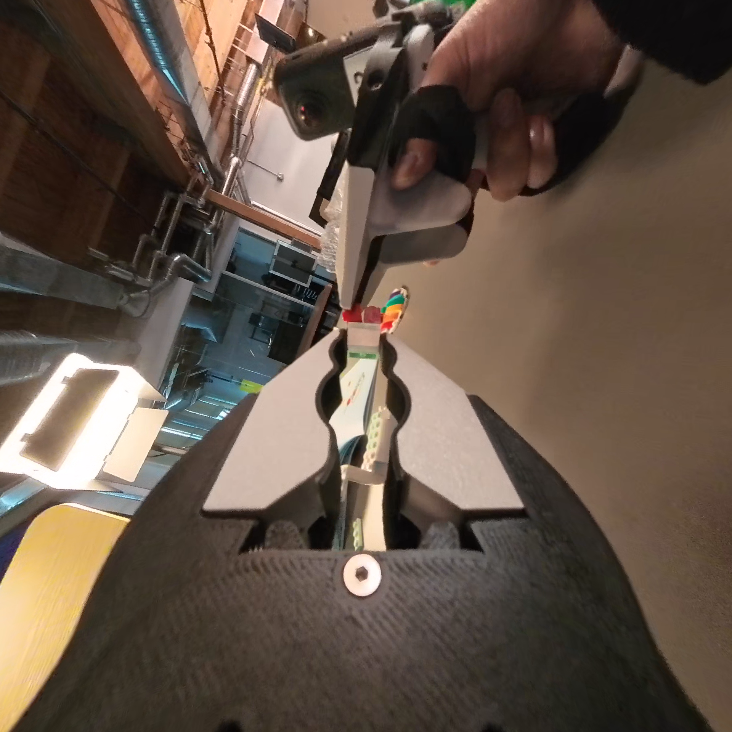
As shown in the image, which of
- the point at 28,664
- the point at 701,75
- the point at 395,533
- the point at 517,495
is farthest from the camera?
the point at 28,664

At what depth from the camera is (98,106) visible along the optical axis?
3.05 m

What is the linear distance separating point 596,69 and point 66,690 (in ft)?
0.82

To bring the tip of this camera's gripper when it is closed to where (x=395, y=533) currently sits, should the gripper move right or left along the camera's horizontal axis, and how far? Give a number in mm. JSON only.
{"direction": "right", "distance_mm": 19}

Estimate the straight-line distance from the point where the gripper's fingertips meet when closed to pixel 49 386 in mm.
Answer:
655

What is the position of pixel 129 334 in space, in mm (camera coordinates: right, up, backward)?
(-3365, 448, -4376)

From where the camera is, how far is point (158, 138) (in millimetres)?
3411

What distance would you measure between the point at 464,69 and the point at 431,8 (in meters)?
0.07

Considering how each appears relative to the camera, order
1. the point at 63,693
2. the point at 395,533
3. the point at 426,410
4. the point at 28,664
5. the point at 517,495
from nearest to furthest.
the point at 63,693 < the point at 517,495 < the point at 426,410 < the point at 395,533 < the point at 28,664

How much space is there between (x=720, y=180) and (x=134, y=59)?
4.60 meters

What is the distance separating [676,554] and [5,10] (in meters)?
4.09

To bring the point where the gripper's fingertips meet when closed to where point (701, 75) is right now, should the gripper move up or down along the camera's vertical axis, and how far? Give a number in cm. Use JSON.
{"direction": "up", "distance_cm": 9.1}

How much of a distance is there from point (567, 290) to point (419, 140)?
0.10m

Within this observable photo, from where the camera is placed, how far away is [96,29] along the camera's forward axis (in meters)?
2.29

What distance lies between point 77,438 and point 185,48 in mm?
4027

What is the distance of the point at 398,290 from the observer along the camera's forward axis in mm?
364

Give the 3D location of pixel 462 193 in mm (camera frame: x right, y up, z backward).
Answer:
(45, 80, -143)

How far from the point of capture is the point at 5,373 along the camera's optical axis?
7.728ft

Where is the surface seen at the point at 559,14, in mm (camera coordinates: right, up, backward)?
(80, 146, -128)

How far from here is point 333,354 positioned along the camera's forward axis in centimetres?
11.5

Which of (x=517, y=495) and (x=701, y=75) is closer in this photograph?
(x=517, y=495)

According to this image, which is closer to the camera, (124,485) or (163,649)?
(163,649)

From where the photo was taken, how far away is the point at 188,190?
4.36m

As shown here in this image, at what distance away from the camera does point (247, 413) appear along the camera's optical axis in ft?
0.29

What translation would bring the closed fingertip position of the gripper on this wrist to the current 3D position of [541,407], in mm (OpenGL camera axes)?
(77, -33, 17)

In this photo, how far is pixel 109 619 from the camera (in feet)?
0.16
